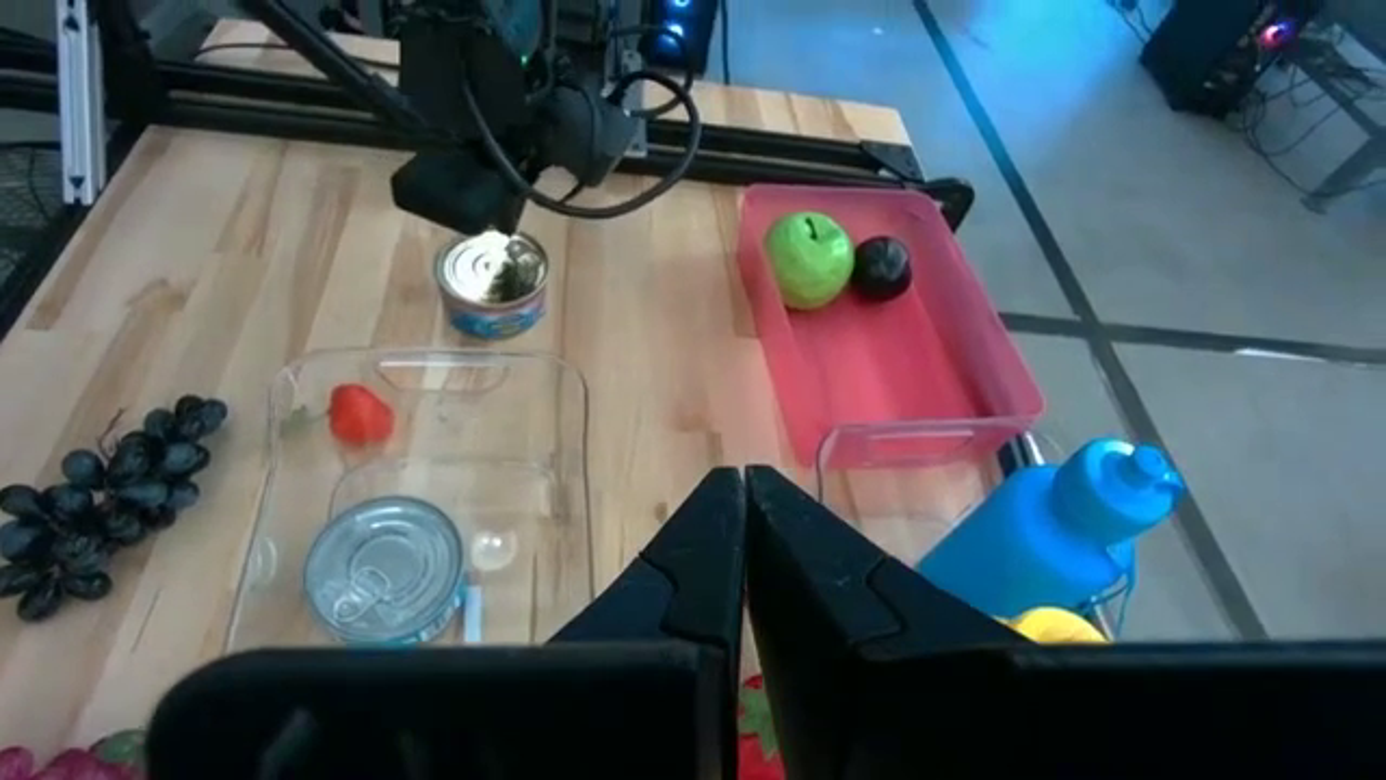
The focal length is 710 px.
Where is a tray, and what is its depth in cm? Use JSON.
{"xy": [897, 371], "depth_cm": 60.6}
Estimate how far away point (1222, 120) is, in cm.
315.0
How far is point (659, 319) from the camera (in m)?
0.594
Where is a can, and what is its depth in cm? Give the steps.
Location: (492, 263)
Edges: (440, 286), (544, 286)
Span in the image = 544 - 440 = 104 px
True span: about 7.4 cm
Depth = focal length * true span / span in the image = 710 * 7.4 / 104 = 50.5 cm
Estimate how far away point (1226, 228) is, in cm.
256.5
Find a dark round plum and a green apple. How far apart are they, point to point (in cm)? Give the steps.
Dark round plum: pixel (882, 274), depth: about 61.6 cm
Green apple: pixel (806, 239), depth: about 57.7 cm
Difference across the image: about 7.6 cm
Depth difference = 61.6 - 57.7 = 3.9 cm
Total distance = sqrt(difference across the image^2 + depth difference^2) = sqrt(7.6^2 + 3.9^2) = 8.5 cm
